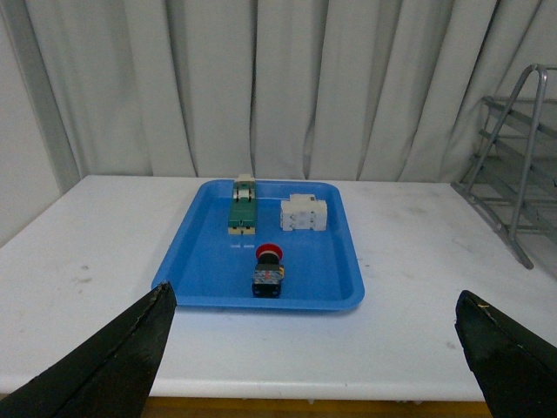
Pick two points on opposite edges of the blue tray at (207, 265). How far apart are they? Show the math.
True size ≈ 26.3 cm
Opposite edges: (172, 241), (352, 247)
Size in pixels = sqrt((352 - 172)^2 + (247 - 241)^2) = 180 px
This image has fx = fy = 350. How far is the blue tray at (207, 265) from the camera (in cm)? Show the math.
Distance from the camera = focal length * true size / size in pixels = 350 * 26.3 / 180 = 51.1 cm
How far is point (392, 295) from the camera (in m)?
0.464
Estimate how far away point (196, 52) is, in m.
0.586
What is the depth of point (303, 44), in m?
0.570
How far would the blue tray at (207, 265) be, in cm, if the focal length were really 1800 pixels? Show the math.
Distance from the camera = focal length * true size / size in pixels = 1800 * 26.3 / 180 = 263.0 cm
